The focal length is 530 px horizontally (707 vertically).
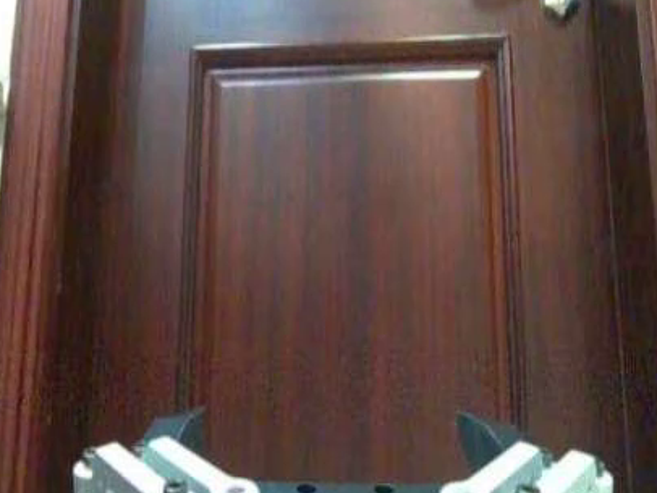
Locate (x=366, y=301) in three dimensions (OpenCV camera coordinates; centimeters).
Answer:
(5.0, 5.4, 69.2)

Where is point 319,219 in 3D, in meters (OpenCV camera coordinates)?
(-0.012, -0.028, 0.712)

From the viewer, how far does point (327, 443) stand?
2.185 ft

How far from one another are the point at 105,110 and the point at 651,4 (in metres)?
0.701

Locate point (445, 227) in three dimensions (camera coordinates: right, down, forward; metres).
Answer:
(0.156, -0.020, 0.703)

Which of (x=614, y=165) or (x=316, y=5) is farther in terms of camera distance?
(x=316, y=5)

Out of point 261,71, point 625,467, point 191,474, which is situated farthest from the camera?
point 261,71

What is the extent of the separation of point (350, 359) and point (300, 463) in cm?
11.8

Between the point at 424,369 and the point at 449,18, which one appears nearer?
the point at 424,369

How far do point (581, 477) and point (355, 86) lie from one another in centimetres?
63.9

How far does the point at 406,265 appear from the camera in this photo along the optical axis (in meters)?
0.698

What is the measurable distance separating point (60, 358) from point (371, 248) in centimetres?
40.2

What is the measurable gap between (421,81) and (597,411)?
39.3 cm

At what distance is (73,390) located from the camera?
0.634 m

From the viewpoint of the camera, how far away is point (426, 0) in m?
0.756

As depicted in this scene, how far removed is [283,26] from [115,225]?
0.321 meters

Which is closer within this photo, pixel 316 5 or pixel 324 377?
pixel 324 377

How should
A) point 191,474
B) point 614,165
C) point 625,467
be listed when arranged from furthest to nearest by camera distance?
1. point 614,165
2. point 625,467
3. point 191,474

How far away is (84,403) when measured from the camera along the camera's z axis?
25.99 inches

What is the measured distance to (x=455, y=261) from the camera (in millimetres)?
696

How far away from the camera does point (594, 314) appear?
26.54 inches

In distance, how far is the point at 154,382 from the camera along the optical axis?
68.2 centimetres

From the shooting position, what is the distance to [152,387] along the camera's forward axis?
26.82 inches
